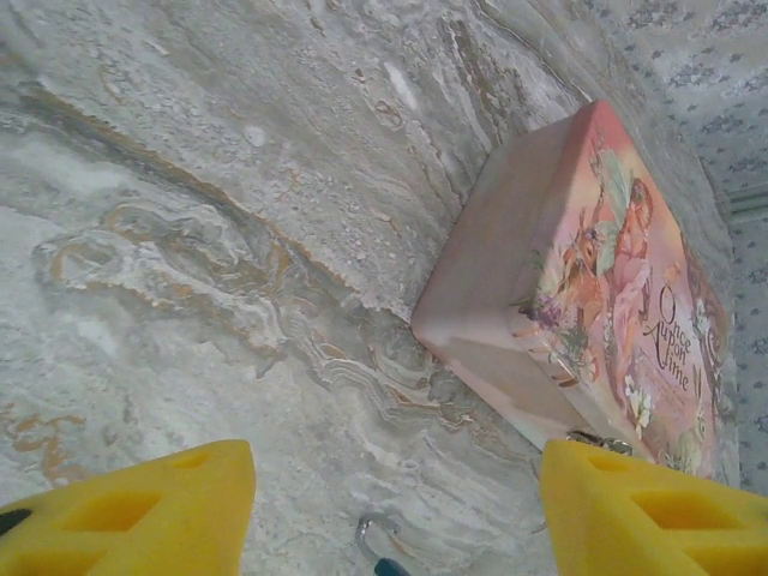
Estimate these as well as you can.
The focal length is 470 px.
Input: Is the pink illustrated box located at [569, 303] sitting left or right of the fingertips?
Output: right
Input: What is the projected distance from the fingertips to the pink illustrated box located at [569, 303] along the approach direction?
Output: 0.142 metres
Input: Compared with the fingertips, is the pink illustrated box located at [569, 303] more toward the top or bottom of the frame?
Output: top
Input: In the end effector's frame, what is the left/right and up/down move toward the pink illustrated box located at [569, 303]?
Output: right by 0.087 metres, then down by 0.037 metres
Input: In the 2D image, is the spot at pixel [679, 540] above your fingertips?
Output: no
